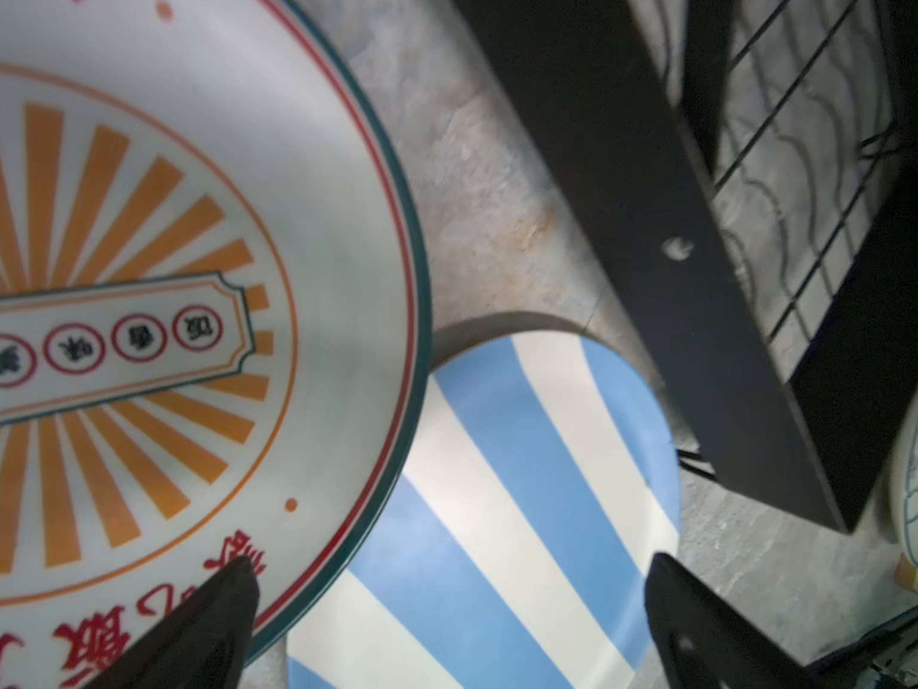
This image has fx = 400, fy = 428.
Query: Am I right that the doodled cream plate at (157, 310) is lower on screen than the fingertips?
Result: no
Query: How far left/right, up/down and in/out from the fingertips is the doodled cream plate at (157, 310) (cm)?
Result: left by 8.2, up by 4.3, forward by 4.5
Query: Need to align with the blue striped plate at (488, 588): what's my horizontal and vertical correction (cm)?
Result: right by 1.8, down by 8.4
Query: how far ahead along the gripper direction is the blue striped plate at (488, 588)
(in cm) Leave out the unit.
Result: 5.2
